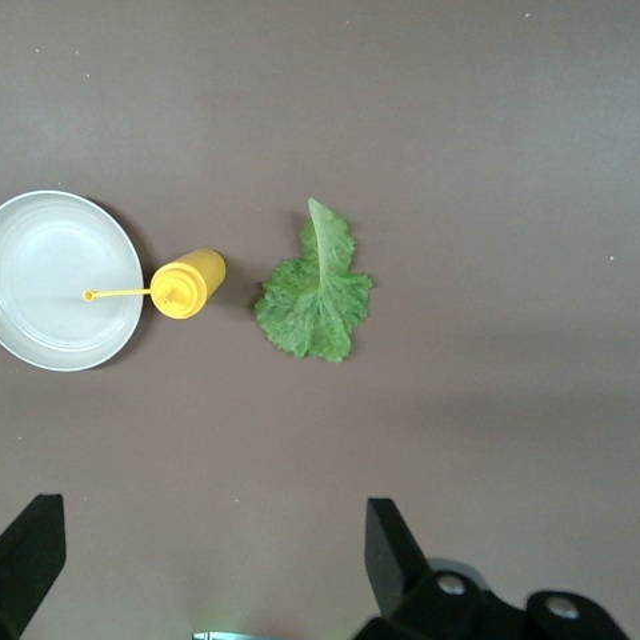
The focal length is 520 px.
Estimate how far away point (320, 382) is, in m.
0.579
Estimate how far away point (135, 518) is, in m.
0.643
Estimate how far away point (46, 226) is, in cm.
56.3
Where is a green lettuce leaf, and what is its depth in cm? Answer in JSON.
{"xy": [318, 294], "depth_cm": 53.7}
